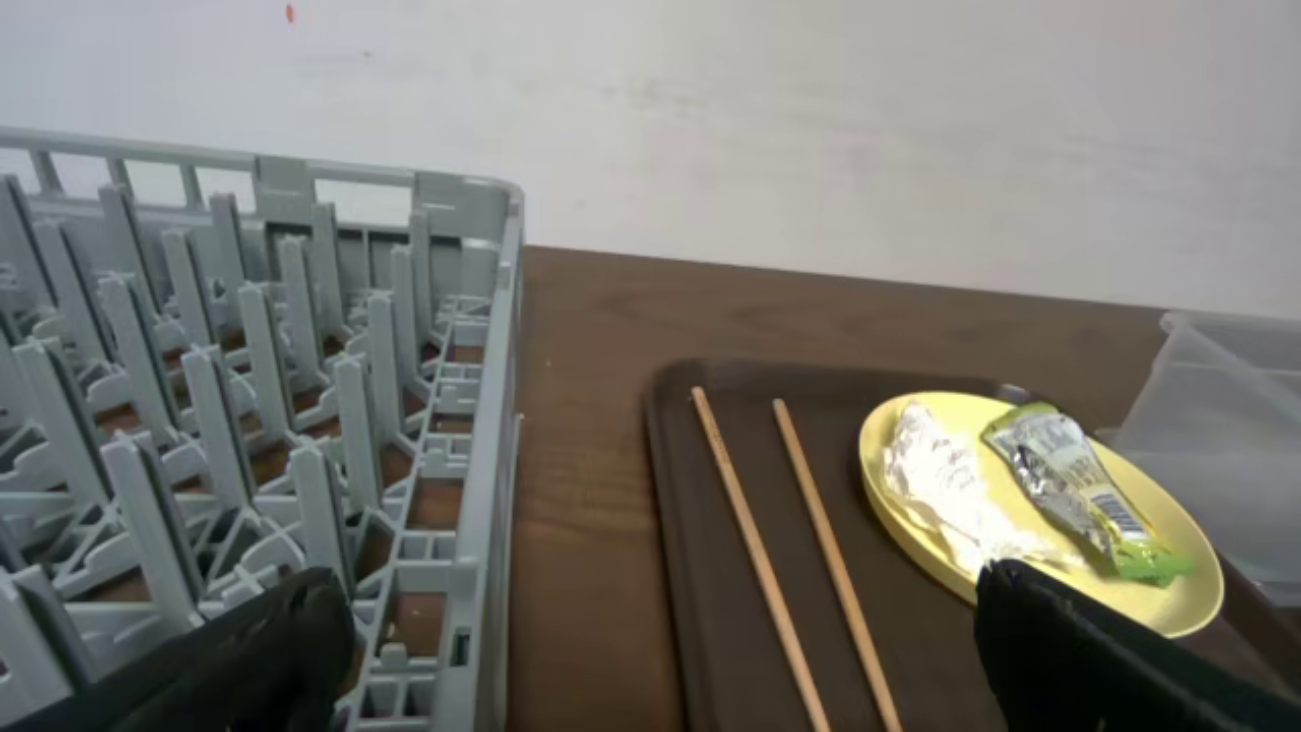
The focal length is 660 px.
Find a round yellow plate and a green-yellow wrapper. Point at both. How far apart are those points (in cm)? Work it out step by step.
Round yellow plate: pixel (1175, 608), depth ≈ 31.8 cm
Green-yellow wrapper: pixel (1031, 436), depth ≈ 39.7 cm
Difference in the image plane ≈ 8.1 cm
Depth difference = 39.7 - 31.8 = 7.9 cm
Straight-line distance = sqrt(difference in the image plane^2 + depth difference^2) = sqrt(8.1^2 + 7.9^2) = 11.3 cm
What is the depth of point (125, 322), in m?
0.281
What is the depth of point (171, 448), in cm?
30.3
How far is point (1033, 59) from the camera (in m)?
0.554
